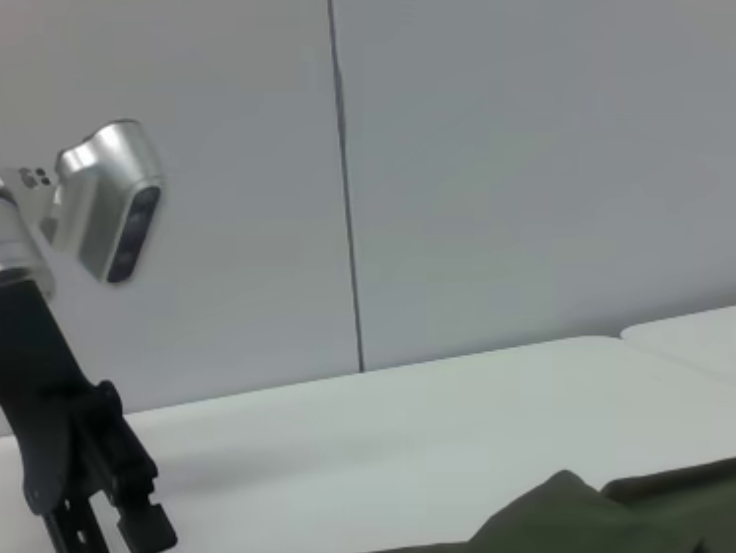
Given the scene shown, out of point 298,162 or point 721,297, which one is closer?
point 298,162

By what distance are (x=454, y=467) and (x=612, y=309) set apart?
333 millimetres

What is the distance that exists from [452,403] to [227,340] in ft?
0.58

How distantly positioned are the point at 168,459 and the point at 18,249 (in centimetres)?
21.3

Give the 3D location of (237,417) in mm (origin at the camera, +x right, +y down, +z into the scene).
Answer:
(-90, 97, 821)

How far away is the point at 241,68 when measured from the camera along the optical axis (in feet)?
2.78

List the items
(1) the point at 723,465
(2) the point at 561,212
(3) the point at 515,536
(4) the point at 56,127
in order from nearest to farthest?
(3) the point at 515,536
(1) the point at 723,465
(4) the point at 56,127
(2) the point at 561,212

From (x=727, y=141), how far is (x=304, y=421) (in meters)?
0.44

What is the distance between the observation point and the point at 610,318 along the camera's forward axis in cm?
98.2

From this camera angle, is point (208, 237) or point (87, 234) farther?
point (208, 237)

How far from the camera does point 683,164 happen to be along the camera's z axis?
3.225 feet

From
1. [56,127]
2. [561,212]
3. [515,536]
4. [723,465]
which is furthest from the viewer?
[561,212]

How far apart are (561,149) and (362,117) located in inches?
6.61

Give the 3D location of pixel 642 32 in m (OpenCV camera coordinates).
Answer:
(0.215, -0.191, 0.948)

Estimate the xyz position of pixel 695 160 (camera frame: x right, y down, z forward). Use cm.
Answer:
(26.9, -9.5, 98.6)

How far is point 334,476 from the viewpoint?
696 mm

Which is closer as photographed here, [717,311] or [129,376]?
[129,376]

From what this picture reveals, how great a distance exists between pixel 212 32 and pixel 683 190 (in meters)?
0.41

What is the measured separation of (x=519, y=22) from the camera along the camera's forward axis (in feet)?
2.99

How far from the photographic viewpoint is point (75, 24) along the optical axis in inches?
31.77

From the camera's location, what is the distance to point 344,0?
86.4 cm

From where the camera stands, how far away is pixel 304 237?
2.898 feet

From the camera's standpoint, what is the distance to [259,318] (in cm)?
88.2
